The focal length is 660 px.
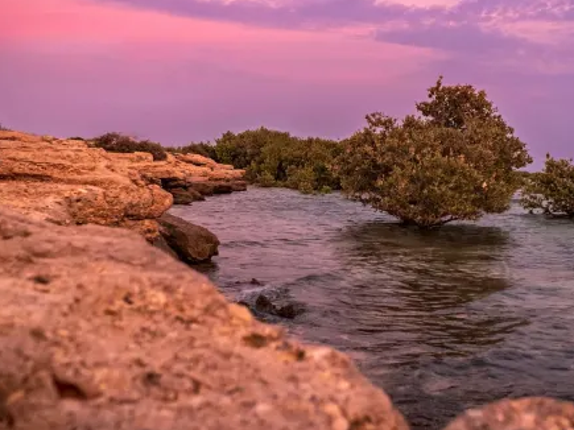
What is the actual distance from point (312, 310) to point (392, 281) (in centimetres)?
453

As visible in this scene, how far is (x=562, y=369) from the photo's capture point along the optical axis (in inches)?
424

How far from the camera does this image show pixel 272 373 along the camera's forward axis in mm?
4110

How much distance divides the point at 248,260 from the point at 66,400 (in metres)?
18.1

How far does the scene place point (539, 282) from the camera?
1857 centimetres

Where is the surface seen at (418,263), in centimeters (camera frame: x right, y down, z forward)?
(443, 162, 2195)

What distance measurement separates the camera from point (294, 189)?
6197 centimetres

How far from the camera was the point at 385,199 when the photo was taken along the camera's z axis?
103 ft

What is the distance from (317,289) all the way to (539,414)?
1355 centimetres

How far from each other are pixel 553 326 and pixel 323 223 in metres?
21.0

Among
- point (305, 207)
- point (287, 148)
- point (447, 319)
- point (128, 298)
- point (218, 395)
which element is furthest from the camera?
point (287, 148)

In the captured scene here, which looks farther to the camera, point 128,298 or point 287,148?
point 287,148

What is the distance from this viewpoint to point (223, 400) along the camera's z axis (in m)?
3.79

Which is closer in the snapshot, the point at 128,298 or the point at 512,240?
the point at 128,298

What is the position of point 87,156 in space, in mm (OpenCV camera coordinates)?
(-4522, -1348, 15681)

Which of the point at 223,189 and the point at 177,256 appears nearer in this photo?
the point at 177,256

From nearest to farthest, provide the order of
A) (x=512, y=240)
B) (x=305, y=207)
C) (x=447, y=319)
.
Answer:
(x=447, y=319), (x=512, y=240), (x=305, y=207)

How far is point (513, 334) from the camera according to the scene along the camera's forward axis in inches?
509

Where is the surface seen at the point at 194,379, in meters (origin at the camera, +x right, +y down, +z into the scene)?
(-0.53, 0.96, 3.97)

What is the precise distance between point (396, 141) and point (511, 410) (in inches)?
1181

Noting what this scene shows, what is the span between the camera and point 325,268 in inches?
813

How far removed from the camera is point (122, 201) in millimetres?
14295

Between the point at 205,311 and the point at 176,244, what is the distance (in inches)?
635
